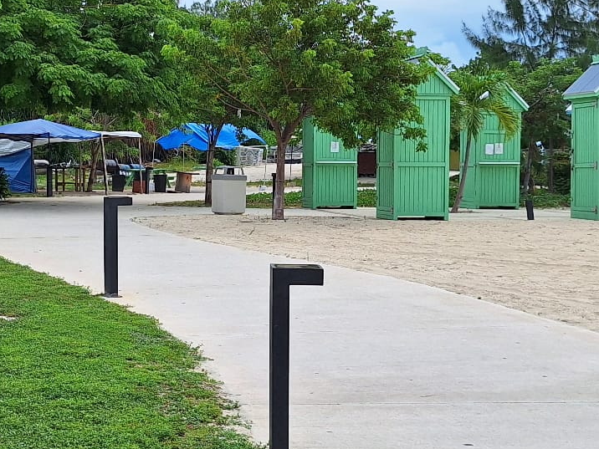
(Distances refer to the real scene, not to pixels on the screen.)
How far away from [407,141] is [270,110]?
3.73 metres

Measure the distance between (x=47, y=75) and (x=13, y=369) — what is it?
15.4 meters

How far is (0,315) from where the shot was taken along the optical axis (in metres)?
8.23

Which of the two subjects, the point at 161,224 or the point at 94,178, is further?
the point at 94,178

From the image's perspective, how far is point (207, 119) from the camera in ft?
77.8

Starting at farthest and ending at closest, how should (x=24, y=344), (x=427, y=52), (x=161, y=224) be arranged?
(x=427, y=52)
(x=161, y=224)
(x=24, y=344)

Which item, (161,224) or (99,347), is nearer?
(99,347)

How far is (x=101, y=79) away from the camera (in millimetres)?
21413

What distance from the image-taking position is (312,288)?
10.2m

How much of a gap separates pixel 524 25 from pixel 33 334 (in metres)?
38.1

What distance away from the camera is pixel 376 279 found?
37.1 feet

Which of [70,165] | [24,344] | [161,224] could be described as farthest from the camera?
[70,165]

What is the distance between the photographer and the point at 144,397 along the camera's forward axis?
18.6 ft

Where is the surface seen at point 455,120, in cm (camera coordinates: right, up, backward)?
(362, 247, -2587)

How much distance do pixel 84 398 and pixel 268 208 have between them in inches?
832

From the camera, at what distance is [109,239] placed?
963 cm

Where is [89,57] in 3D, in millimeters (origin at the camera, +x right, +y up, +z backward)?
(-4410, 3519, -21958)

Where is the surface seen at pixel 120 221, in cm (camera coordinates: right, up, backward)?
(-345, 6, -2028)

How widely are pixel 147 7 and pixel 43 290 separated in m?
15.7

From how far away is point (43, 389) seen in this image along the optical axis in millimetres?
5702

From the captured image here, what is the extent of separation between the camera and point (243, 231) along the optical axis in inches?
717

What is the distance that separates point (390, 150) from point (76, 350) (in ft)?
54.3
